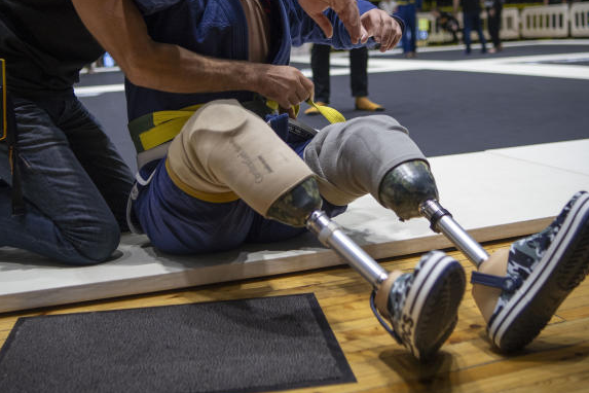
which is nearer, the point at (57, 207) or the prosthetic leg @ (299, 204)
Should be the prosthetic leg @ (299, 204).

How far into the scene is the camouflage print sneaker @ (546, 272), counting from the camera?
It's roughly 150 cm from the lens.

From where the camera sits, does the point at (303, 262) lie nearer than the black trousers @ (324, 72)? Write 1 for yes and 0 for no.
1

What's the z-distance of the person in blue shirt sitting @ (292, 162) from the camera?
Looks like 164 cm.

What's the camera's distance to the point at (504, 285)?
157 cm or so.

How far is the camouflage print sneaker @ (546, 272) to the prosthetic leg @ (299, 204)?
About 46 cm apart.

In this picture, how far from the camera is the point at (576, 261)?
Estimated at 151 cm.

how far between the person in blue shirt sitting @ (292, 162) and the black trousers @ (324, 72)
Best guess: 335 cm.

